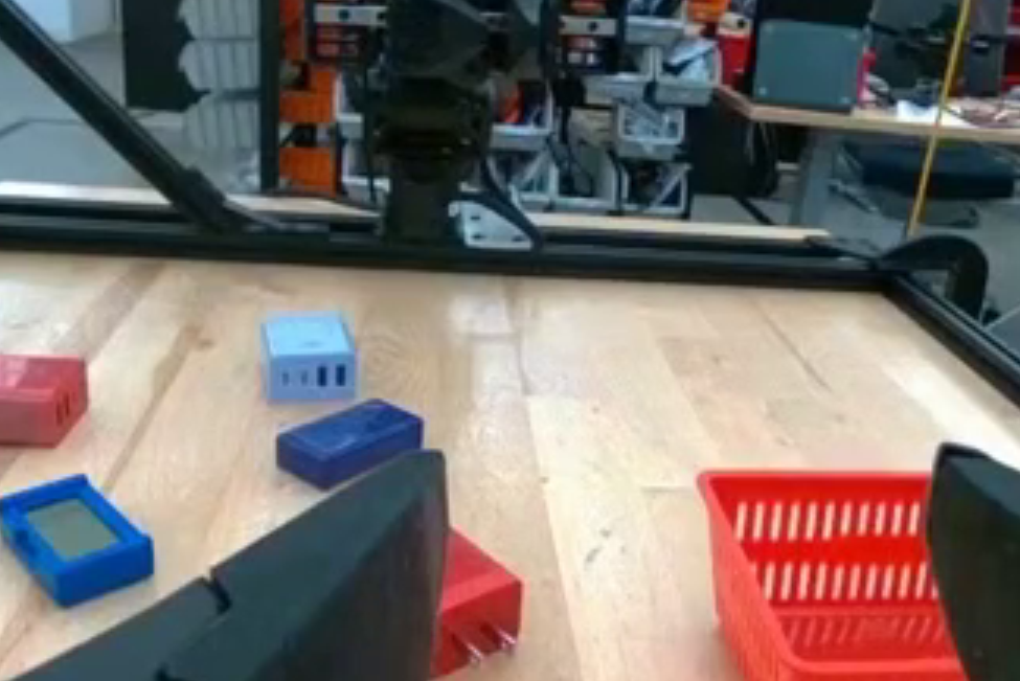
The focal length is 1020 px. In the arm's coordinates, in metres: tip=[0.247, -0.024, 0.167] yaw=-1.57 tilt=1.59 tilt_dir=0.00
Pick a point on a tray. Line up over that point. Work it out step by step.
Tray: pixel (870, 635)
Spot straight below the gripper: below the image
Offset right in the image ~ 0.115 m
Offset up in the image ~ 0.230 m
Image right, in the arm's axes = (cos(yaw), sin(yaw)) = (cos(-1.57), sin(-1.57)) = (0.001, -1.000)
Image up, in the arm's axes = (-sin(yaw), cos(yaw)) = (1.000, 0.001)
Move = offset right * image right + offset up * image up = 0.115 * (0.001, -1.000) + 0.230 * (1.000, 0.001) = (0.230, -0.115) m
Goal = tip + move = (0.247, -0.024) + (0.230, -0.115) = (0.477, -0.139) m
Length of the move = sqrt(0.230**2 + (-0.115)**2) = 0.257 m
Already lined up (within 0.02 m)? 0.257 >= 0.02, so no
